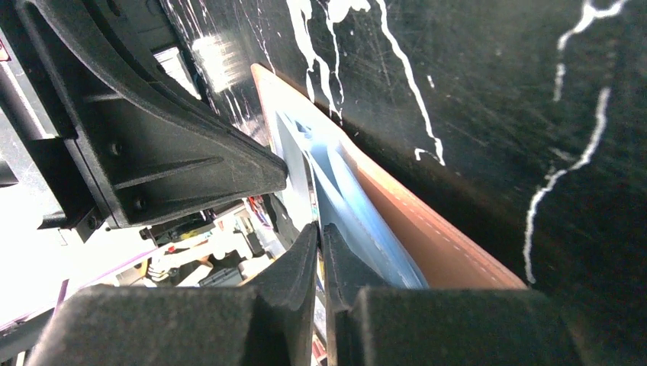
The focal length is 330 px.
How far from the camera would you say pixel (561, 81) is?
Roughly 1.8 in.
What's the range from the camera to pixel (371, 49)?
Approximately 3.2 in.
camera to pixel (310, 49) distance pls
Its depth is about 4.4 in.
